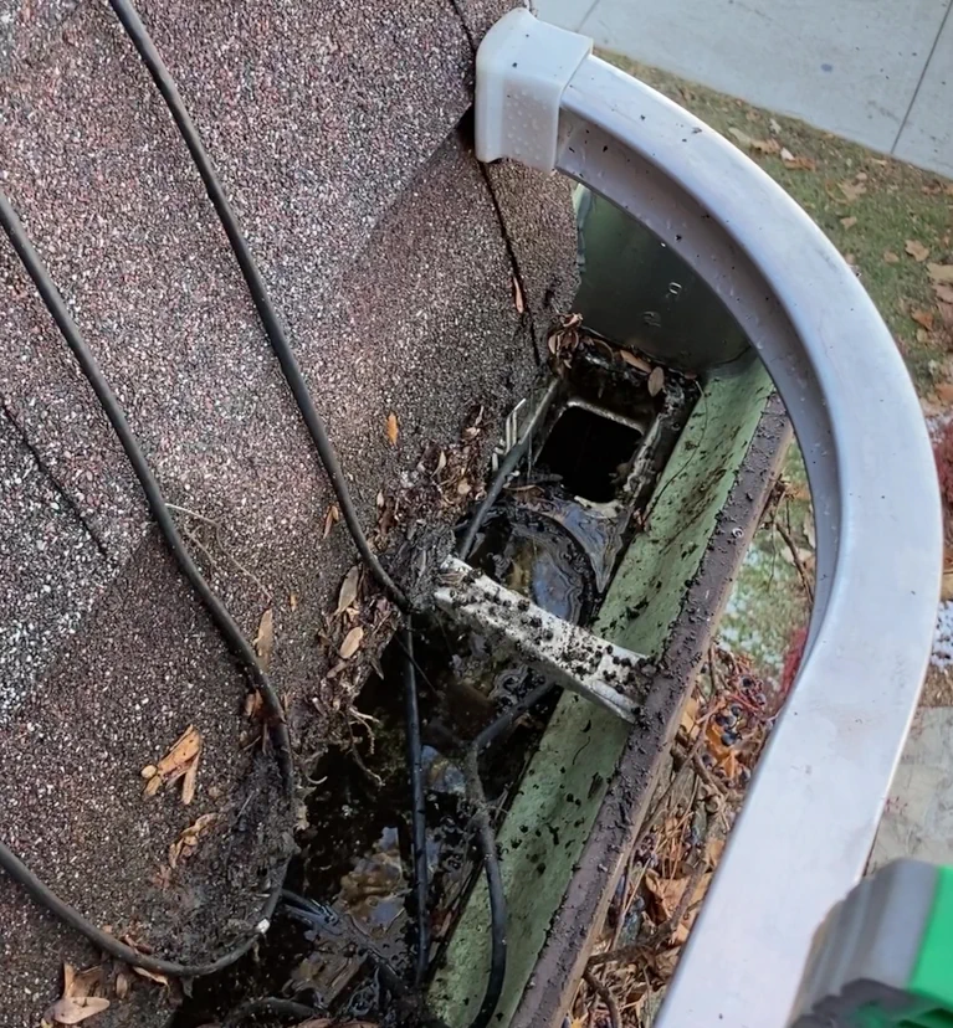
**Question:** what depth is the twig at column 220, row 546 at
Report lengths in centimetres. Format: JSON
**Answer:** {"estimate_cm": 70.4}

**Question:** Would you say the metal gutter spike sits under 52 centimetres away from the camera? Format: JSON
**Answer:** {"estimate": false}

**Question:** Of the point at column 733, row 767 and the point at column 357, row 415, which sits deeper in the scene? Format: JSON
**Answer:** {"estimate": "point at column 733, row 767"}

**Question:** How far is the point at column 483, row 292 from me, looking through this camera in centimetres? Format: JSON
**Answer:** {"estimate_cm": 86.7}

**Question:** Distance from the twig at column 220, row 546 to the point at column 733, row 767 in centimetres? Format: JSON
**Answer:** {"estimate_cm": 48.3}

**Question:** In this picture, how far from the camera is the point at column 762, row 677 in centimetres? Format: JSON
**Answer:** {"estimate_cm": 111.3}

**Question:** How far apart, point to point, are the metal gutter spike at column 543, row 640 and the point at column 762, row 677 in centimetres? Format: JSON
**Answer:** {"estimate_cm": 33.4}

